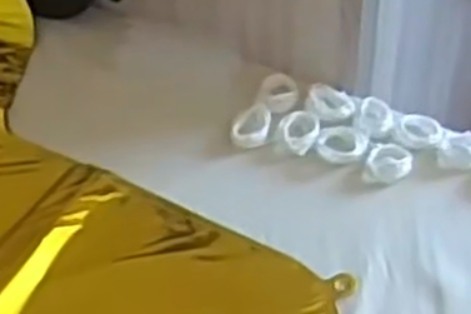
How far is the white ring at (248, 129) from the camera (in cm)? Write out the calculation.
Edge pixels: (255, 102), (255, 148)
Actual span: about 2.9 cm
Apparent span = 148 - 102 = 46 px
Focal length: about 970 px
Depth = focal length * actual span / apparent span = 970 * 2.9 / 46 = 61.2 cm
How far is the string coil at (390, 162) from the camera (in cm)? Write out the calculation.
Edge pixels: (362, 165), (412, 165)
Actual span: about 3.1 cm
Apparent span = 412 - 362 = 50 px
Depth = focal length * actual span / apparent span = 970 * 3.1 / 50 = 60.1 cm
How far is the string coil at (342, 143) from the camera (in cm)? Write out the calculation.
Edge pixels: (316, 145), (369, 145)
Actual span: about 3.3 cm
Apparent span = 369 - 316 = 53 px
Depth = focal length * actual span / apparent span = 970 * 3.3 / 53 = 60.4 cm
